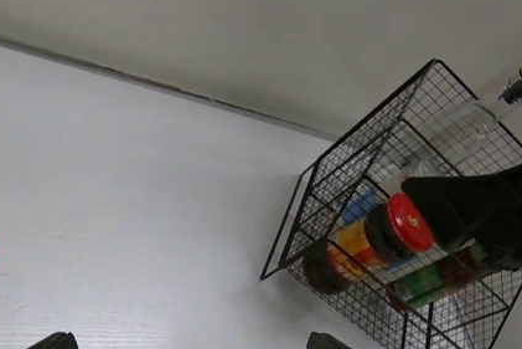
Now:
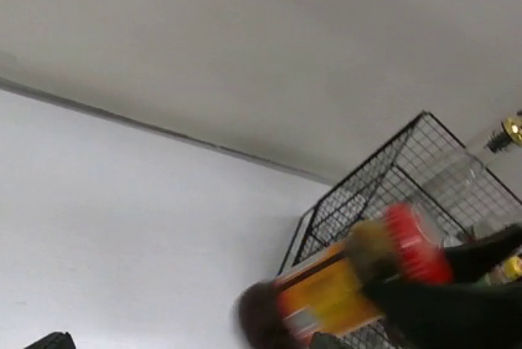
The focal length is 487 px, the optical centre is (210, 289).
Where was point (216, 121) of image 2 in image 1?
[210, 72]
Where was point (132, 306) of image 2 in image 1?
[124, 274]
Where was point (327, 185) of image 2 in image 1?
[328, 141]
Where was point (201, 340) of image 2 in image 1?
[198, 309]
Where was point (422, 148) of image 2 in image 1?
[430, 100]
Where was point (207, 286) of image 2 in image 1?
[203, 251]
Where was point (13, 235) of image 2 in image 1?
out of view
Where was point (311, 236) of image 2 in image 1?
[312, 196]
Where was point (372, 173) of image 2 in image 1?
[377, 128]
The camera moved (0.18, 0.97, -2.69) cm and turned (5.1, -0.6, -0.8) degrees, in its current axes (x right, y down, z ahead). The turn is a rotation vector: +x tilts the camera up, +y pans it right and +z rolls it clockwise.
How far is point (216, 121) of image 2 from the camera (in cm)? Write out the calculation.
Same point in image 1: (210, 72)
Lens distortion: small
Without the rotation = (210, 72) rotated by (-5.1, 0.6, 0.8) degrees = (218, 122)
Shift in x = 218 - 216 = 2 px, too small to triangulate
Estimated depth ≈ 70.7 cm
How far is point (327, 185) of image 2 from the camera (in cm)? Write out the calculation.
Same point in image 1: (328, 141)
Lens distortion: small
Without the rotation = (328, 141) rotated by (-5.1, 0.6, 0.8) degrees = (332, 189)
Shift in x = 332 - 327 = 5 px, too small to triangulate
Estimated depth ≈ 83.9 cm
